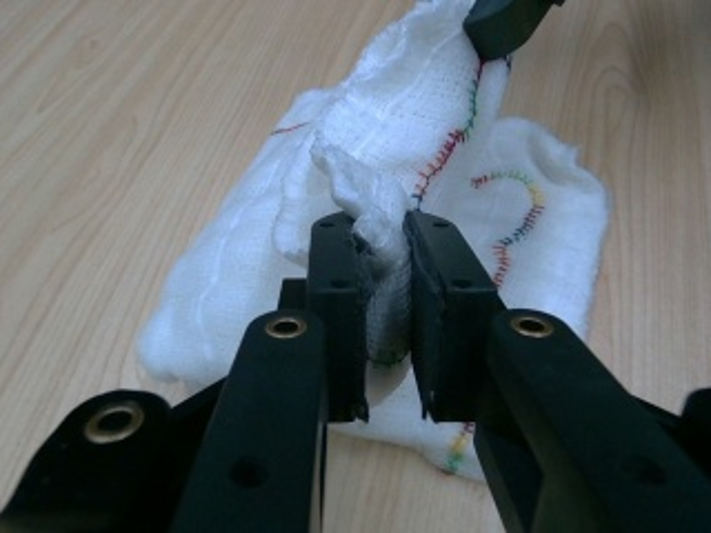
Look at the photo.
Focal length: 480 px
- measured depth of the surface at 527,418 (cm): 6
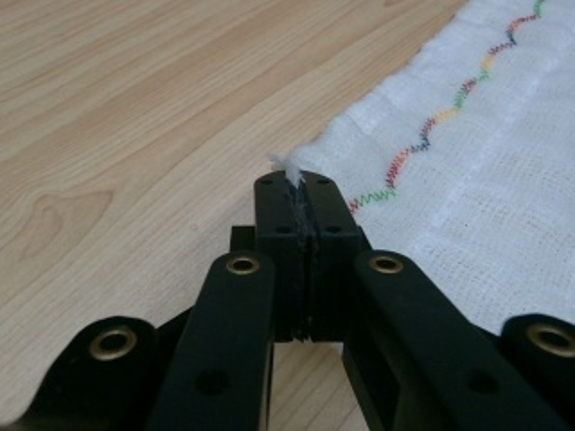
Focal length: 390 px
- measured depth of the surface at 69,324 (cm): 12
